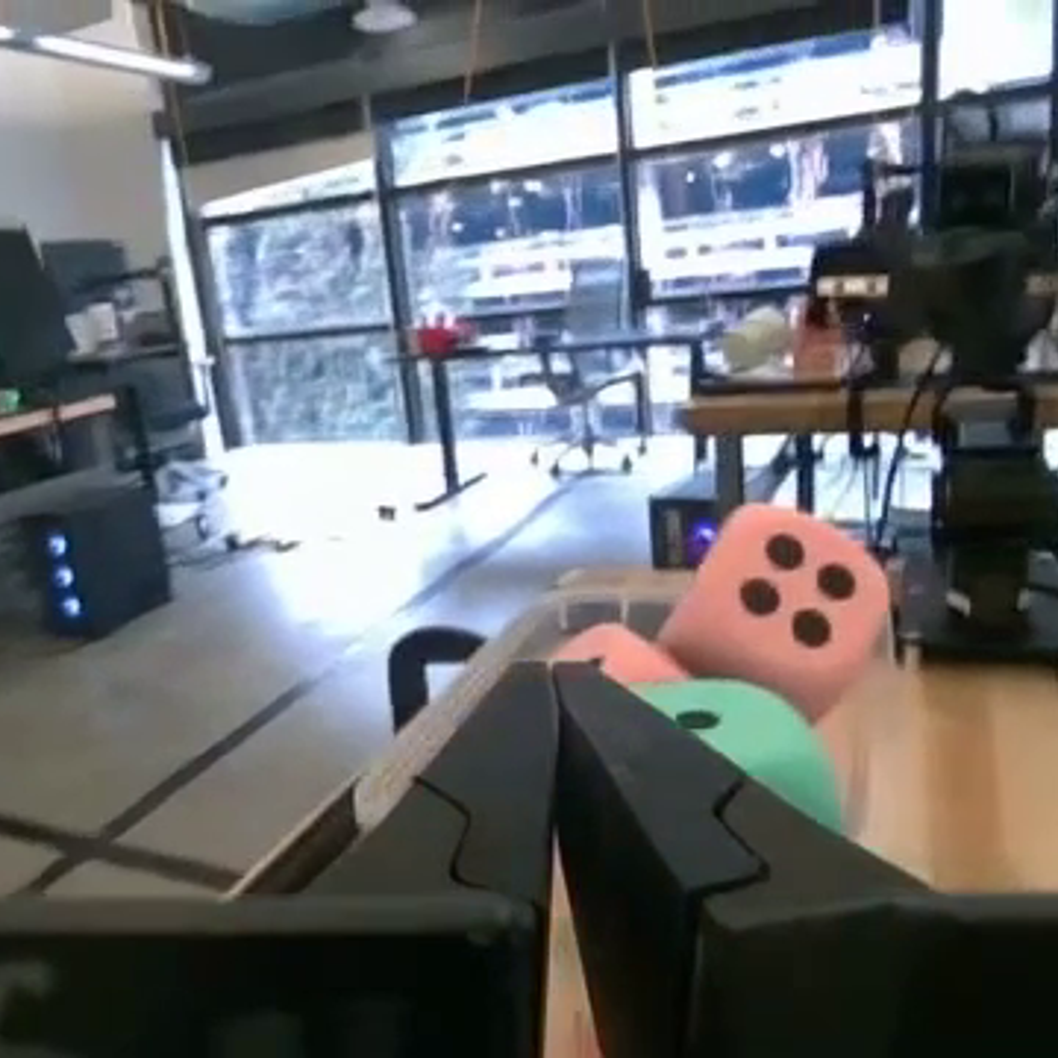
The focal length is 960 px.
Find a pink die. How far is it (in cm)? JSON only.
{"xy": [780, 615], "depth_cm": 40.6}
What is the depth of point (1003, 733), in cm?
62.4
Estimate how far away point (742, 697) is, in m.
0.357
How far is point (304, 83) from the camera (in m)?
5.503
